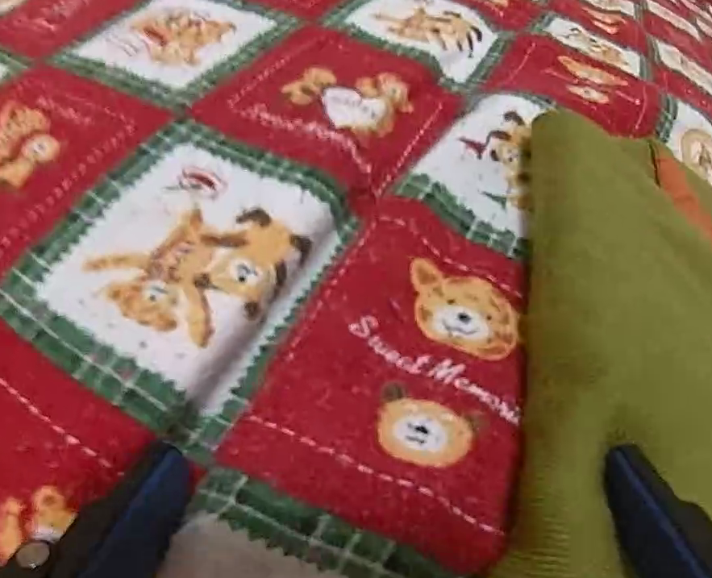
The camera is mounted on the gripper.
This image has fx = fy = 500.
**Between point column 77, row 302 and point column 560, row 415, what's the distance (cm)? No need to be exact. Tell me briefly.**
About 11 centimetres apart.

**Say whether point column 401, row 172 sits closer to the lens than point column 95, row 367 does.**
Nope.

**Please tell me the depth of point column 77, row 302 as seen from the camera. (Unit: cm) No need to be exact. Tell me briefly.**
About 10 centimetres from the camera.

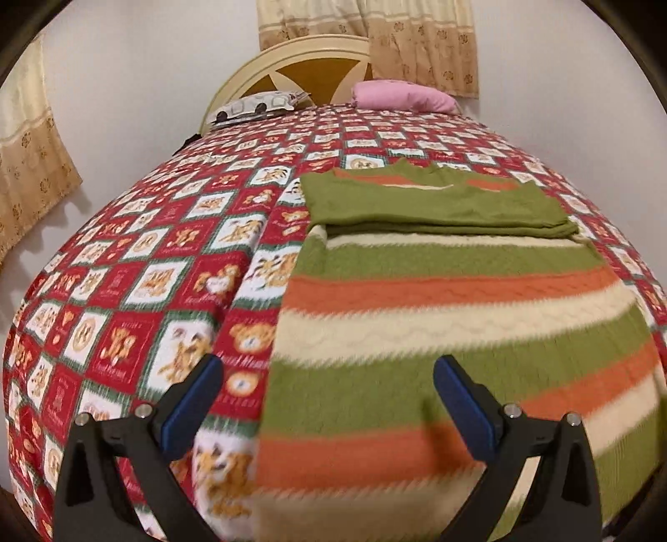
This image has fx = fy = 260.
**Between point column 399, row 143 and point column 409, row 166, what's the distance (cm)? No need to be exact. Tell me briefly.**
About 18 centimetres apart.

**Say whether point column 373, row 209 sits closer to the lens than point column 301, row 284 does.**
Nope.

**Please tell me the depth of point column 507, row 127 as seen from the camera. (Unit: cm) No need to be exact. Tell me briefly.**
About 124 centimetres from the camera.

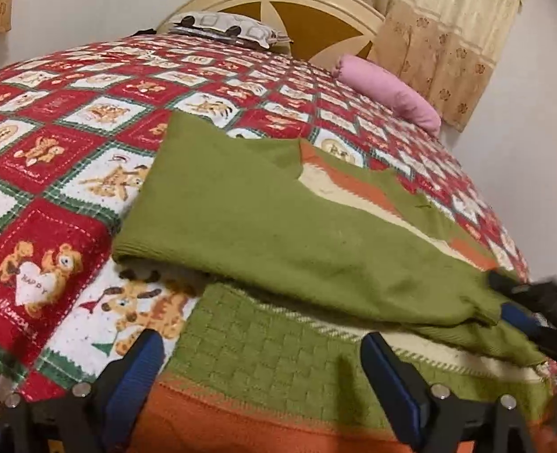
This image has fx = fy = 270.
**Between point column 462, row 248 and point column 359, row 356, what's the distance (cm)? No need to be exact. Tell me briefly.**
About 24 centimetres apart.

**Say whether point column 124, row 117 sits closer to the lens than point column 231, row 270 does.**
Nope.

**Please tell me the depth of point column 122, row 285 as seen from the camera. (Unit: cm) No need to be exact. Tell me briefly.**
About 10 centimetres from the camera.

